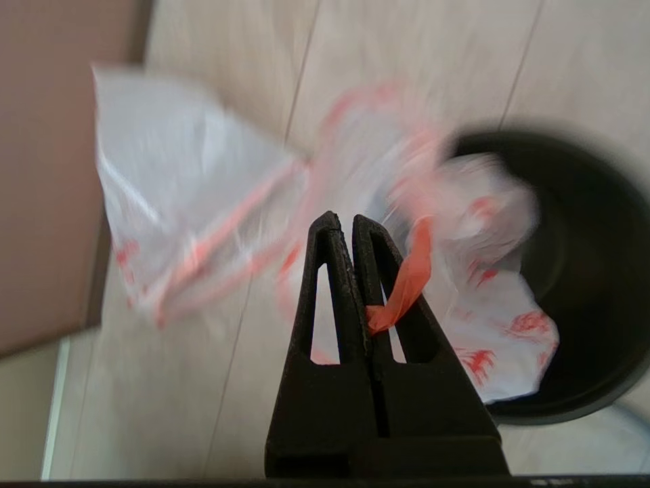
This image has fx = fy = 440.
Which is farther out, pixel (7, 183) or pixel (588, 407)? Reply in plain English.
=> Pixel (7, 183) is further.
i need the depth for pixel (170, 121)
Answer in millimetres. Reply in plain English.
=> Close to 557 mm.
Find the depth of pixel (456, 55). Answer in millimetres. Reply in plain English.
=> Approximately 607 mm.
I want to know how far pixel (642, 419) is from the camera. Answer in millimetres. Reply in plain English.
=> Looks like 564 mm.
Give an estimate of the distance between pixel (456, 55) and pixel (458, 103). Answer in millimetres. Reply in plain English.
=> Around 65 mm, point to point.
So how far is pixel (588, 407) from pixel (642, 419)? Answer in millimetres. Reply in plain English.
=> 329 mm
depth of pixel (648, 76)
Answer in millimetres. Reply in plain English.
=> 523 mm, roughly.
